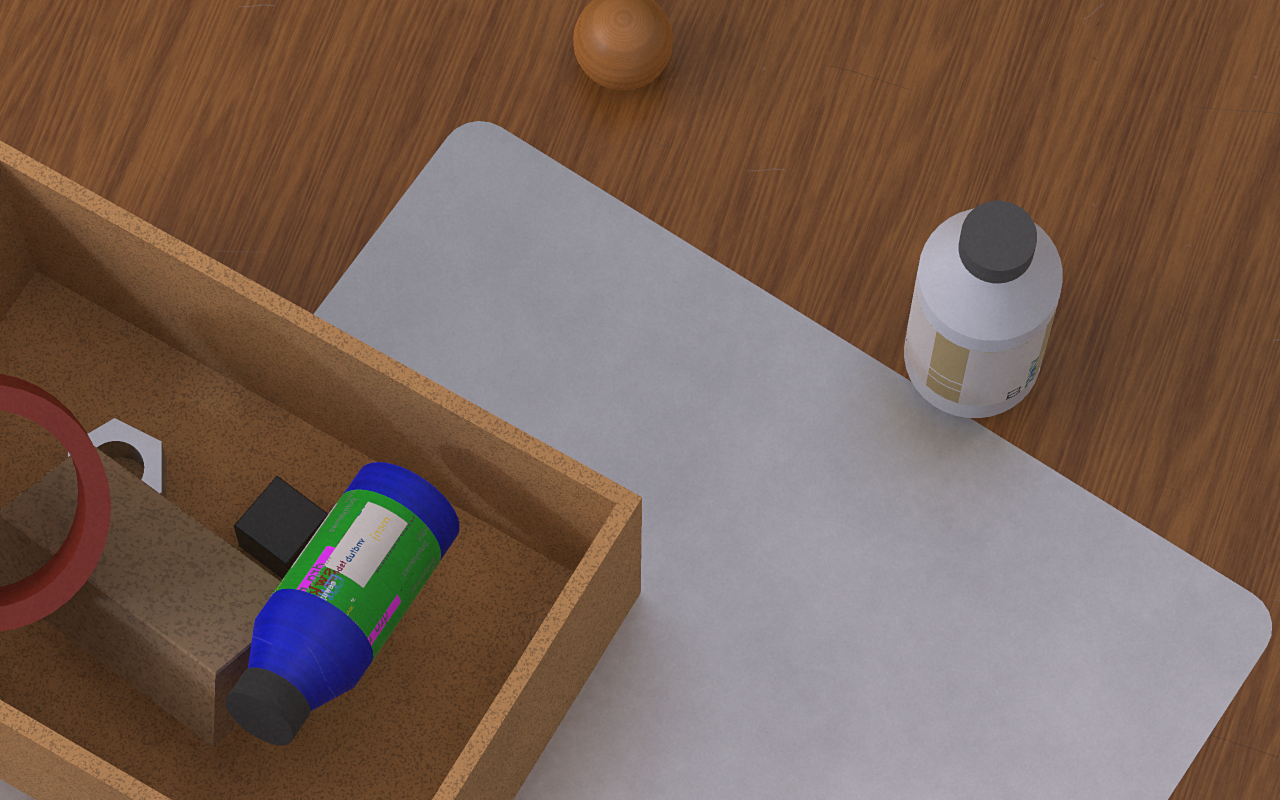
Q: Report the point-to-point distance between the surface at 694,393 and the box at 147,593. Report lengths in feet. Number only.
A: 0.8
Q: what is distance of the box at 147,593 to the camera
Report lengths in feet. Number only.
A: 5.2
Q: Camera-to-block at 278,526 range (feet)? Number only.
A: 5.4
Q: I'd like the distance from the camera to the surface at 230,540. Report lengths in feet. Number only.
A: 5.5
